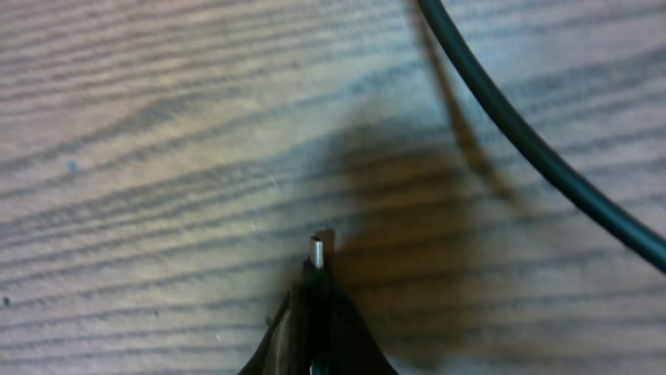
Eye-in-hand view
Query: Need depth of the spot at [430, 44] from the camera.
Result: approximately 0.089 m
Query: Based on this photo, what's the distance between the spot at [652, 143] and the spot at [444, 155]?
Result: approximately 0.047 m
Query: Relative to the camera, is the spot at [127, 156] nearer than the spot at [652, 143]?
Result: no
Query: The spot at [436, 124] is how far from the camera?
Result: approximately 0.090 m
Query: Roughly how far is the spot at [127, 156] from the spot at [581, 47] in the actual scene?
Result: approximately 0.133 m
